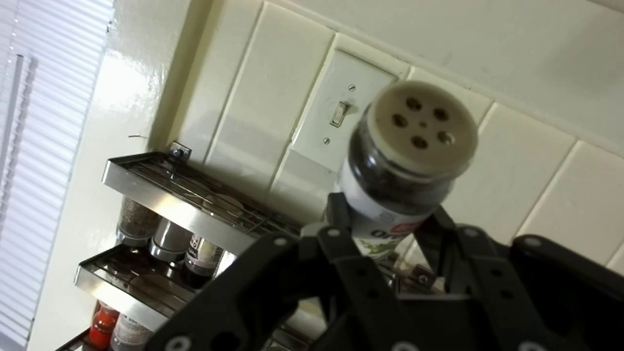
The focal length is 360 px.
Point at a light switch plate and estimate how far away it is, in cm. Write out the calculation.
Location: (352, 81)
Edges: (315, 161), (365, 61)
Size in pixels = √((365 - 315)² + (161 - 61)²) = 112 px
Real size ≈ 10.7 cm
Distance from the camera = focal length · real size / size in pixels = 360 · 10.7 / 112 = 34.4 cm
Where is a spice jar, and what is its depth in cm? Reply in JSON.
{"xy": [139, 220], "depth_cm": 37.3}
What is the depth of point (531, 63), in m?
0.30
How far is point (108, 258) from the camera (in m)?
0.38
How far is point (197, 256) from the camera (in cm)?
37.6
